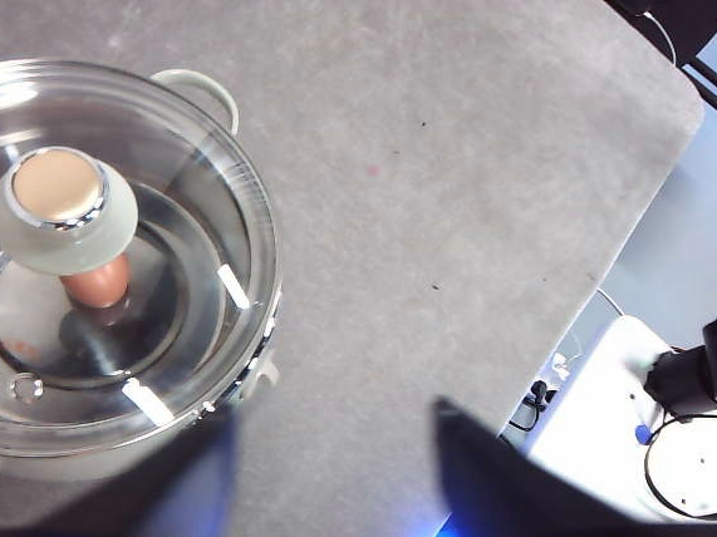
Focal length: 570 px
### distance from camera to the knob @ (97, 282)?
15.3in

### distance from camera to the pot @ (161, 251)?
18.3in

### I need to line up with the knob @ (97, 282). How far sideways?
6.3in to the left

